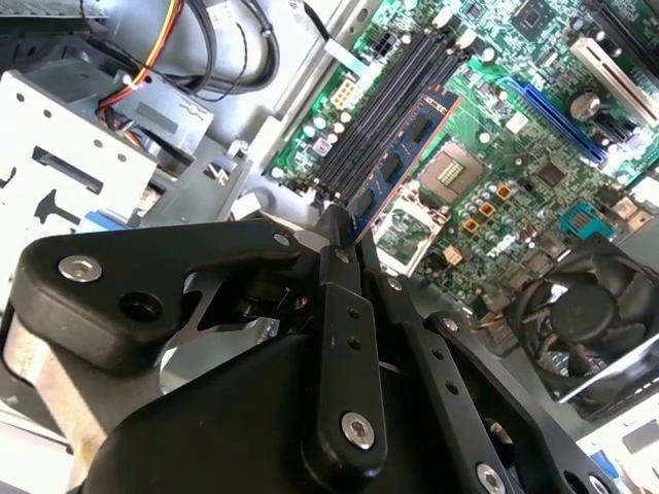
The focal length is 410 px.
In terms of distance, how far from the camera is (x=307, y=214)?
1.146 ft

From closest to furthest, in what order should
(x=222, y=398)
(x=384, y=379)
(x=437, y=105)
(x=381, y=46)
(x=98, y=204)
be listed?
1. (x=222, y=398)
2. (x=384, y=379)
3. (x=437, y=105)
4. (x=98, y=204)
5. (x=381, y=46)

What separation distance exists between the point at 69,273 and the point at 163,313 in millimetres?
17

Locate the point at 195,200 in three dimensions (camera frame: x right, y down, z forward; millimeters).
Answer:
(-77, -27, 234)

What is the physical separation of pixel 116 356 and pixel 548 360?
28.3cm

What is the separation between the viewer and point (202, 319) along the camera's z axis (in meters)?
0.097

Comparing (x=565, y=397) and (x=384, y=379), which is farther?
(x=565, y=397)

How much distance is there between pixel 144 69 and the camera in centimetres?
23.5

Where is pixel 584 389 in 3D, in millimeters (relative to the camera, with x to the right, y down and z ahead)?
(158, 89, 250)

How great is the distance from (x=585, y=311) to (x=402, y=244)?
14.4cm

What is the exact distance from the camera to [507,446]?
0.090m

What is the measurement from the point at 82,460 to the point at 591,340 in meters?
0.283

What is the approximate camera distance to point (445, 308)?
38.3cm

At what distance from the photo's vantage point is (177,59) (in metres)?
0.287

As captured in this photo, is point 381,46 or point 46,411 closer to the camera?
point 46,411

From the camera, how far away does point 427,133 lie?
5.03 inches

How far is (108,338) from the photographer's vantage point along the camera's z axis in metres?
0.064
